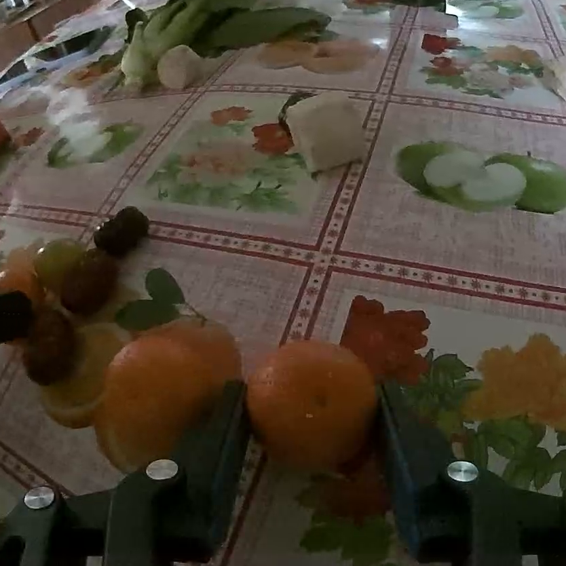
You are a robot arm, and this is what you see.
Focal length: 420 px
- nearest to cam (the dark fruit at pixel column 89, row 283|the orange at pixel column 311, row 400): The orange
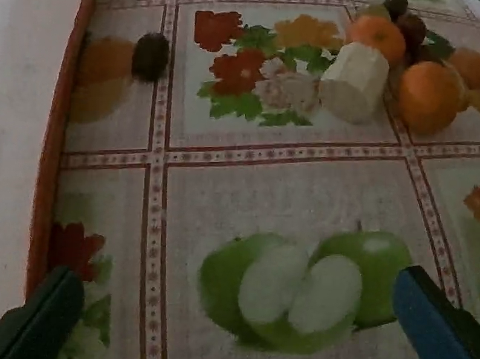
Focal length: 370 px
- nearest to cam (the dark fruit at pixel column 150, row 57|the green fruit at pixel column 382, row 256): The green fruit
